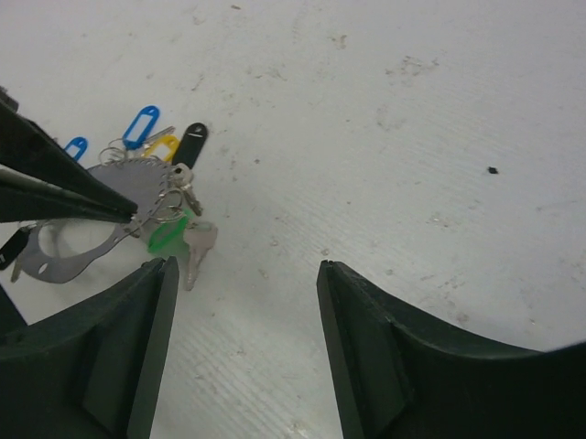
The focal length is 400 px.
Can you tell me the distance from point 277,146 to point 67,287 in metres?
0.209

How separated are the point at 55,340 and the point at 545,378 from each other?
0.242 ft

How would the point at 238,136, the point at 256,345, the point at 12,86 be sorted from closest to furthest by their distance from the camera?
1. the point at 256,345
2. the point at 238,136
3. the point at 12,86

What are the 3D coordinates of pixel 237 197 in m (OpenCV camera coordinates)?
(-0.043, -0.017, 0.306)

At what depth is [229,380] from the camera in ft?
0.835

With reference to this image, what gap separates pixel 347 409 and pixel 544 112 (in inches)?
9.95

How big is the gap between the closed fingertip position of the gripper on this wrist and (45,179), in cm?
10.4

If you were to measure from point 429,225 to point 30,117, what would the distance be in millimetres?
421

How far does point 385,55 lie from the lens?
1.060ft

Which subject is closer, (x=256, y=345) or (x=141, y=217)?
(x=141, y=217)

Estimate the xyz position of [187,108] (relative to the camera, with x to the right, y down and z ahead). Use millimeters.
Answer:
(-97, -102, 355)

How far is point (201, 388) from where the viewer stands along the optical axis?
0.256m

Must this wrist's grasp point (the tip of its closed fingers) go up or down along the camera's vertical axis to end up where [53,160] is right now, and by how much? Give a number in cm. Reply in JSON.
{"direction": "up", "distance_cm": 4.5}

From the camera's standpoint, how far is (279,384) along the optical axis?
247 mm

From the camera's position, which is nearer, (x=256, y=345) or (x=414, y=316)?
(x=414, y=316)

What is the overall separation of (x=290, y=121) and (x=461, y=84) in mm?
126

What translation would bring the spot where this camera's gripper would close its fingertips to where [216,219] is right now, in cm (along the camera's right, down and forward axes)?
(-4.2, -1.8, 15.4)

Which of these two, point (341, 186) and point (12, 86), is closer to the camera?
point (341, 186)

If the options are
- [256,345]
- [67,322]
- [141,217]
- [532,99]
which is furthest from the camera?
[532,99]

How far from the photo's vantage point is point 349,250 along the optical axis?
10.60 inches

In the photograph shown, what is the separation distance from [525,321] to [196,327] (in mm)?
201

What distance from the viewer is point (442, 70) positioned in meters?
0.305

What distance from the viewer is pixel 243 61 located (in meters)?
0.360

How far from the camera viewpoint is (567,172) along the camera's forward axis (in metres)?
0.256

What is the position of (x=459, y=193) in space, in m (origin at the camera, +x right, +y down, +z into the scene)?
(0.106, -0.017, 0.267)

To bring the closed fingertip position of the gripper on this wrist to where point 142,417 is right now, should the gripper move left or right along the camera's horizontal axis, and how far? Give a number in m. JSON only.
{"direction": "left", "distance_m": 0.023}

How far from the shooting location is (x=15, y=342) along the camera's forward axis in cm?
6.7
